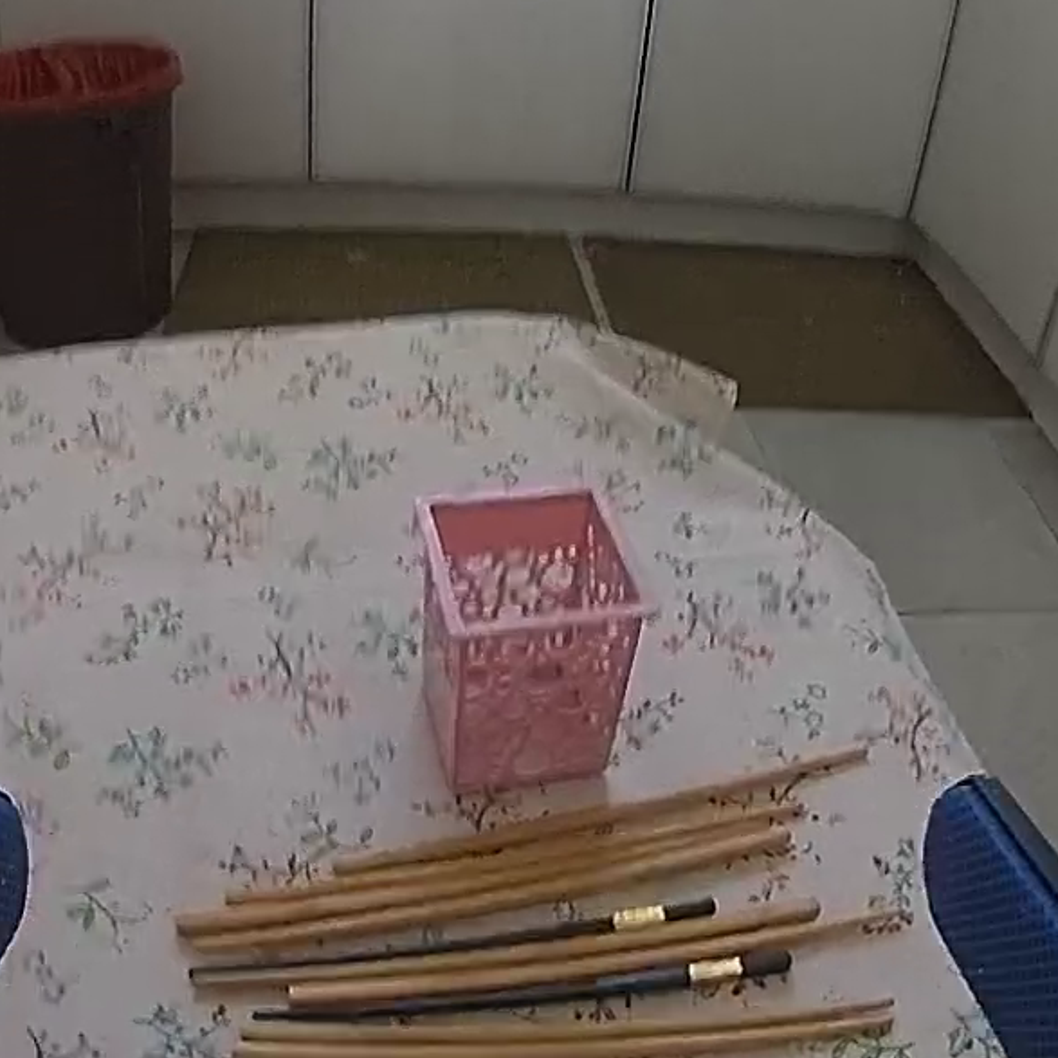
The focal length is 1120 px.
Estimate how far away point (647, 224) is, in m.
1.408
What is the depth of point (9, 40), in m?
1.168
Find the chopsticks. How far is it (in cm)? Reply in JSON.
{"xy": [545, 929], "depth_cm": 38.4}
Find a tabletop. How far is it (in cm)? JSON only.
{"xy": [51, 568], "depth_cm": 52.1}
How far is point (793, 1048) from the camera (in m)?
0.350
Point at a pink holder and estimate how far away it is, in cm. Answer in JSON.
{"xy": [534, 637], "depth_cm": 38.6}
